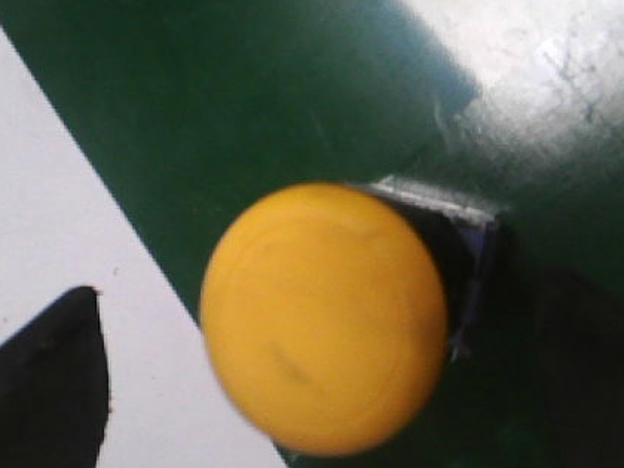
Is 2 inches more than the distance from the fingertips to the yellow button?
yes

